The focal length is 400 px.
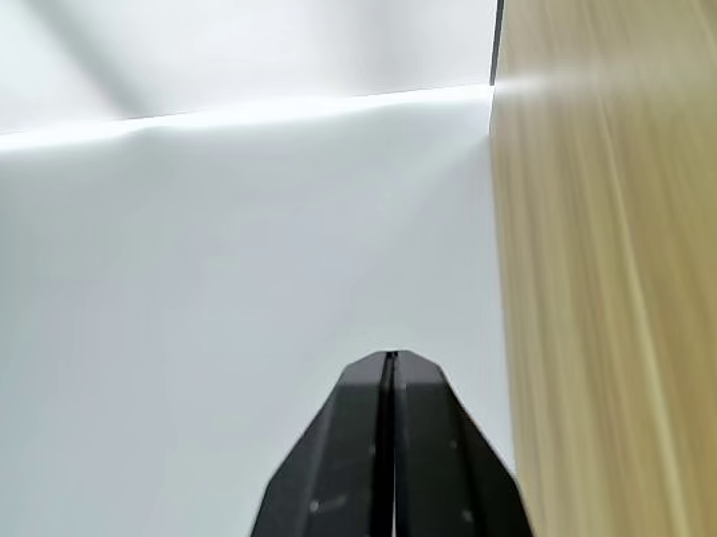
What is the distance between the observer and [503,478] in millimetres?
57

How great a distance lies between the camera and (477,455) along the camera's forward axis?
59 mm

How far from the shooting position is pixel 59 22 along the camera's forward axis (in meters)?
0.945

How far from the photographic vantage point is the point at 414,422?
0.210 feet

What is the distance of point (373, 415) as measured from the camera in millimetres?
66
